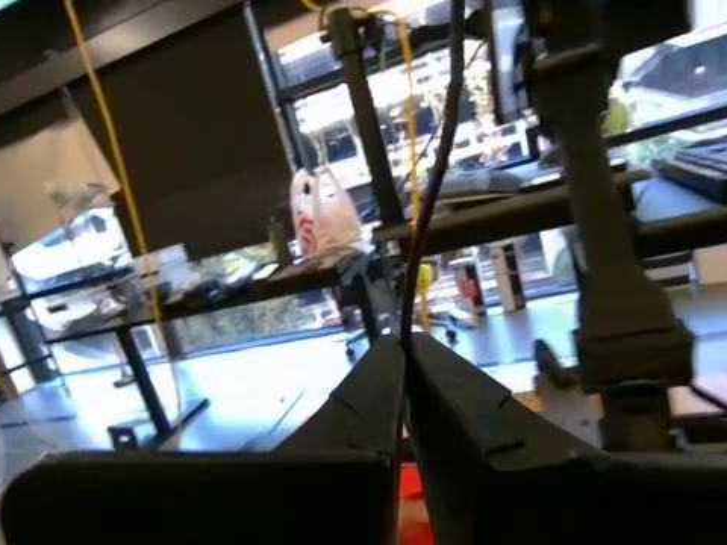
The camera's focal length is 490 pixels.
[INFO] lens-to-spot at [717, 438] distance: 0.4 meters
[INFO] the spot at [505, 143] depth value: 3.0 meters
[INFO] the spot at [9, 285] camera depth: 3.6 meters
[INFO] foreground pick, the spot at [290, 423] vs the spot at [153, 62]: the spot at [290, 423]
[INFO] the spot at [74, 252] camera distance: 3.5 meters
